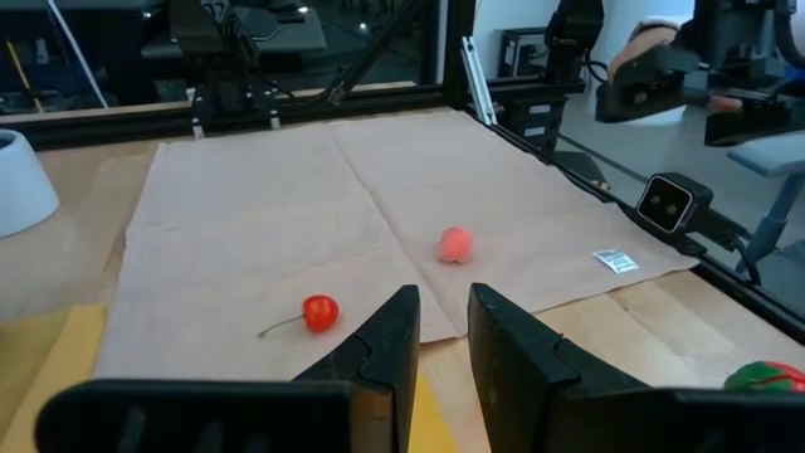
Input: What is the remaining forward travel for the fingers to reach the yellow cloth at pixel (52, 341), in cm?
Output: Approx. 13.1 cm.
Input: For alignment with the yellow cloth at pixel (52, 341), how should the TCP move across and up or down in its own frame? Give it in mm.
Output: The gripper should go 248 mm left and 107 mm down.
